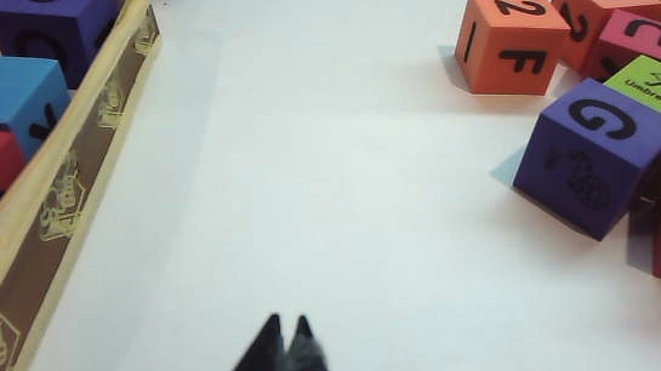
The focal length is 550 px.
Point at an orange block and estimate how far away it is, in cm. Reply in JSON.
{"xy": [512, 33], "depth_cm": 33.7}
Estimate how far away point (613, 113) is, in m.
0.27
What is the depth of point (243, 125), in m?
0.32
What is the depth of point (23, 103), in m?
0.24
